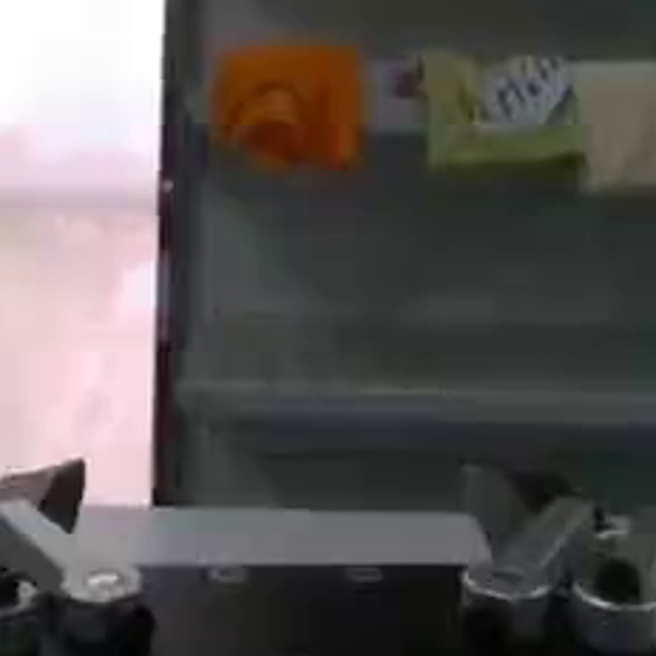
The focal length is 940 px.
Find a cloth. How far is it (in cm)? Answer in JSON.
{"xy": [291, 83], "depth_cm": 113.8}
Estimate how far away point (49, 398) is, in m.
1.809
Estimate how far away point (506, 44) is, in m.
1.552
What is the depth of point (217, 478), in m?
1.561
